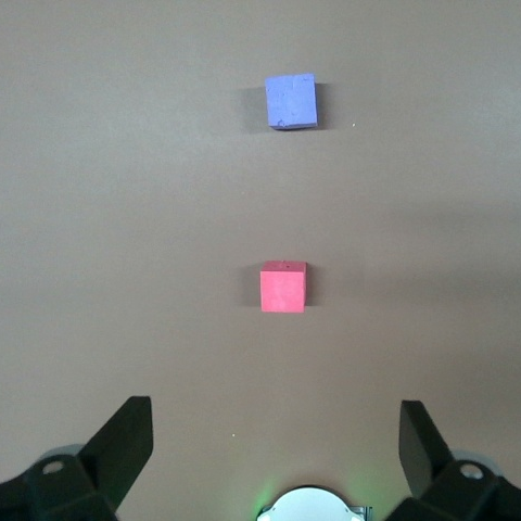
**Does 900 millimeters of forward motion undershoot the pink-red cube near (283,277), in terms of where the gripper's fingertips end up? Format: JSON**
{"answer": false}

**camera frame: the location of the purple-blue cube near (291,97) relative to the pink-red cube near (283,277), as left/right, up/down, forward/back distances? (in mm) A rough figure will do. Use signs: + is left and down and forward. Format: JSON**
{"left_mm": -12, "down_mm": -225, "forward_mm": -55}

